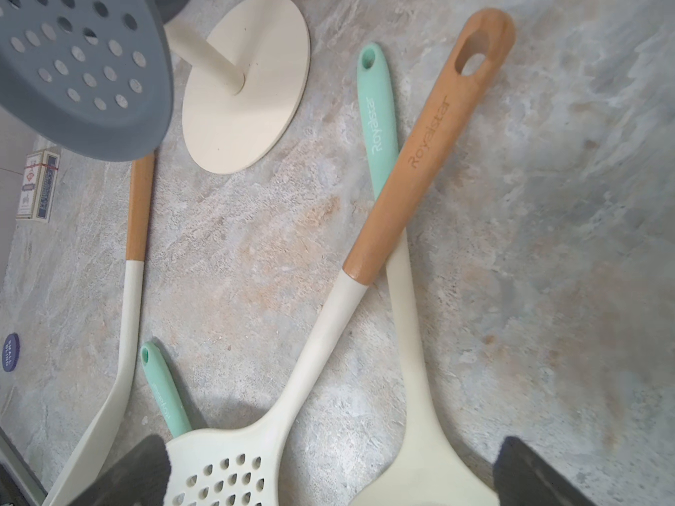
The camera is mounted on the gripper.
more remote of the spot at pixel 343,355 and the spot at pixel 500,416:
The spot at pixel 343,355
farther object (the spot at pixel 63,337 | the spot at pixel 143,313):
The spot at pixel 63,337
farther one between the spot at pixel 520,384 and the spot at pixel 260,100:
The spot at pixel 260,100
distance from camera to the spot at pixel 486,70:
5.8 in
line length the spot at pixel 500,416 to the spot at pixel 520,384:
0.7 in
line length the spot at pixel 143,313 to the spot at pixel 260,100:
8.4 in
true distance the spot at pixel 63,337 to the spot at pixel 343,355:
14.9 in
